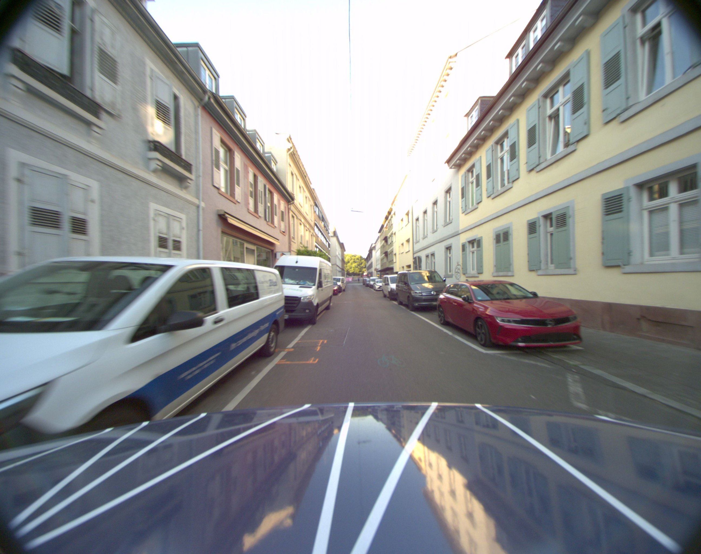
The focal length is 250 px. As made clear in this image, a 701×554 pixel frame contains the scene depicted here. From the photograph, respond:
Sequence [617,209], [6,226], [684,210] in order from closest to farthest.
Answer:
[6,226]
[684,210]
[617,209]

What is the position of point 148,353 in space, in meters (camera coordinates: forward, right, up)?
(2.07, -1.71, -0.62)

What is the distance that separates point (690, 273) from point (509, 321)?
127 inches

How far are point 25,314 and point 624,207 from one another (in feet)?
31.8

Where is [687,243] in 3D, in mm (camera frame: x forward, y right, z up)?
(4788, 6534, 703)

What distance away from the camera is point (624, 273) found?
221 inches

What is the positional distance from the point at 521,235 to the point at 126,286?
35.9ft

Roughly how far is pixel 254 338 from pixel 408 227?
25.4m

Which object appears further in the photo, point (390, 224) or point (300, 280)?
point (390, 224)

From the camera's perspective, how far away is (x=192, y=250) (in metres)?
8.17

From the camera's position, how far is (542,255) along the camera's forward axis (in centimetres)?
809

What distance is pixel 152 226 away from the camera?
21.6ft

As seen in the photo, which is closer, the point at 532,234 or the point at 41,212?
the point at 41,212

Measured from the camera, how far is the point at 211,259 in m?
9.07

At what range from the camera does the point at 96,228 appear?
514 cm

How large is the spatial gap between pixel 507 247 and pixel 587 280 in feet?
11.8

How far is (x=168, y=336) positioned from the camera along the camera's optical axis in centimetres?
219

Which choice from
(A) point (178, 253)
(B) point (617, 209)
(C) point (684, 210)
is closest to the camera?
(C) point (684, 210)

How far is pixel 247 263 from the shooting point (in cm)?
1408

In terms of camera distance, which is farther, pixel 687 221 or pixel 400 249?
pixel 400 249

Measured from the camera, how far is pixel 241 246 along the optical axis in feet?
44.6

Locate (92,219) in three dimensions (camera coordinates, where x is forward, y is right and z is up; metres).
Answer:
(5.06, -5.33, 1.24)

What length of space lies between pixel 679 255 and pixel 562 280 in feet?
8.35
